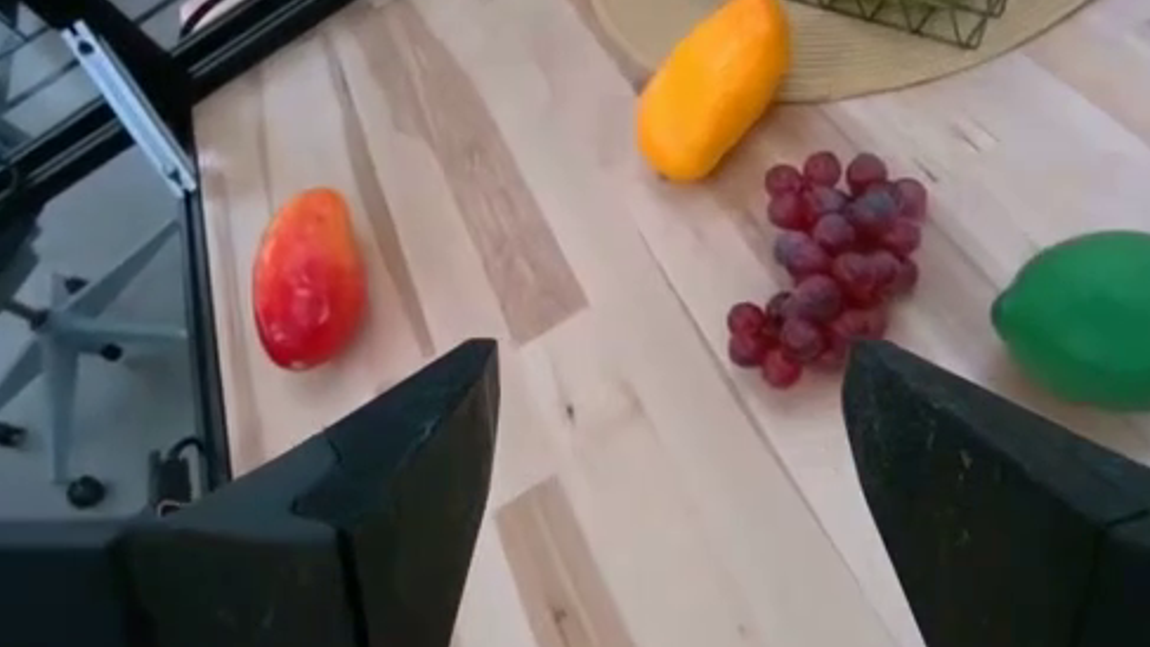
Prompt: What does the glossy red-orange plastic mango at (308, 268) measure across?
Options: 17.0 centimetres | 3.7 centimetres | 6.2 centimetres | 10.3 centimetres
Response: 6.2 centimetres

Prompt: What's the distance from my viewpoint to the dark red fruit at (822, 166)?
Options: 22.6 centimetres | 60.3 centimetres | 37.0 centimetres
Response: 37.0 centimetres

